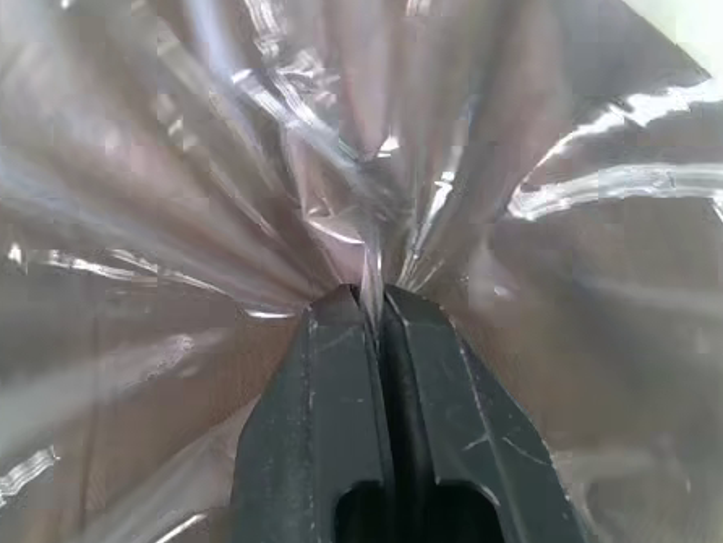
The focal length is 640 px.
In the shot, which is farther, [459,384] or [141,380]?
[141,380]

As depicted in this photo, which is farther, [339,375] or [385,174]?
[385,174]

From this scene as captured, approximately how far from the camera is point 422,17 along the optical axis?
0.116 meters

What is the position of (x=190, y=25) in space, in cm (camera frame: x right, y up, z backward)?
(-3.1, 4.4, -11.3)

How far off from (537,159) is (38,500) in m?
0.103

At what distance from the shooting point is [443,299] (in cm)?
11.5

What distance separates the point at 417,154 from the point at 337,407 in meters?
0.058

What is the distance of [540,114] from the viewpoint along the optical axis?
0.117 m

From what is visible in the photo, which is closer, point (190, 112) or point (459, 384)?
point (459, 384)

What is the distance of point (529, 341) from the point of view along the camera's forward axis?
0.115m

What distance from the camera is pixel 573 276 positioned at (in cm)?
11.7

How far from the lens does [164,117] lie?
0.112 m

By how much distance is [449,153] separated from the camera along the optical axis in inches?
4.53

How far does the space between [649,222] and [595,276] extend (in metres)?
0.013

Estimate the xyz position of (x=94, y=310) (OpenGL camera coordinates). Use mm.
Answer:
(-46, -7, -107)

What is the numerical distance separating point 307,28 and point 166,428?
2.92 inches

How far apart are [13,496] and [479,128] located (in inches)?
3.96

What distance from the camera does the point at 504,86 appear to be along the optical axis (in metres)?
0.117

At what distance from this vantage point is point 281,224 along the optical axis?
0.109 metres

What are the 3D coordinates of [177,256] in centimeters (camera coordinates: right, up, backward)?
(-3.2, 0.3, -10.9)
